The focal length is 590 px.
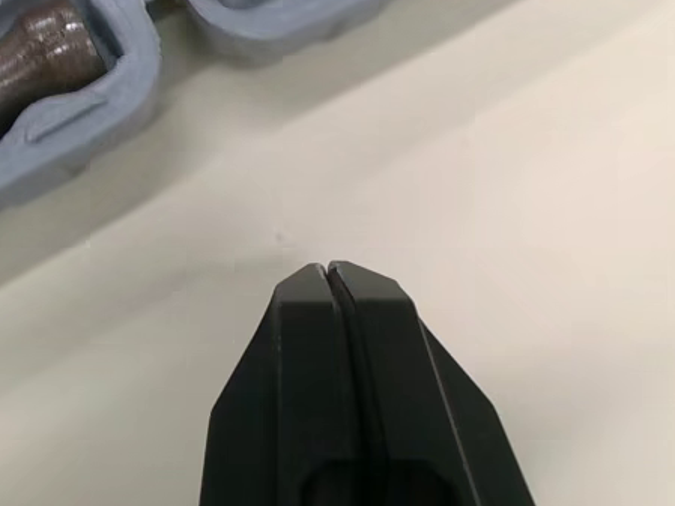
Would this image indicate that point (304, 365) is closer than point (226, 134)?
Yes

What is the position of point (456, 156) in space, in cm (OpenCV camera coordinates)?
(2.6, -2.1, 13.0)

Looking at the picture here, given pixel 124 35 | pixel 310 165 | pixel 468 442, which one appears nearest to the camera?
pixel 468 442

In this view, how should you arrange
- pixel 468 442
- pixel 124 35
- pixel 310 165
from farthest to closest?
pixel 310 165 > pixel 124 35 > pixel 468 442

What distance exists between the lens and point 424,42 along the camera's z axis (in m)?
0.131

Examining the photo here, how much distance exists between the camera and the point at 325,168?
12.4cm

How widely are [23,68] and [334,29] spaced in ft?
0.202

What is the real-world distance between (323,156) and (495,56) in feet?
0.152

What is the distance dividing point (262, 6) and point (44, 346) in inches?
3.13

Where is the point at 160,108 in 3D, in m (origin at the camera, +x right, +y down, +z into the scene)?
(-0.038, -0.031, 0.120)

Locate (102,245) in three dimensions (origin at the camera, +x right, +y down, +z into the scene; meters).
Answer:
(-0.048, -0.001, 0.115)

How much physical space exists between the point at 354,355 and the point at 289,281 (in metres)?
0.022

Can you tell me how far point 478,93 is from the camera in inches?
5.20

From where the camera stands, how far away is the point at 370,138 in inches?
4.99

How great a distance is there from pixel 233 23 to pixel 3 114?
4.6 centimetres

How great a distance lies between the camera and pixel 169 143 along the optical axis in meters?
0.119

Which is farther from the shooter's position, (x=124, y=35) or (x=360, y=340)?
(x=124, y=35)

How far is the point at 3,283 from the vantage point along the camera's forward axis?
111 mm

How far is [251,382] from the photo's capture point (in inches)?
2.73

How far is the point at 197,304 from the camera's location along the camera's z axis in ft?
0.386

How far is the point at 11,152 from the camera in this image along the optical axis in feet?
0.325

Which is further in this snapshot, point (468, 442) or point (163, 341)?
point (163, 341)

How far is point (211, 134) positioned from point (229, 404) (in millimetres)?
70
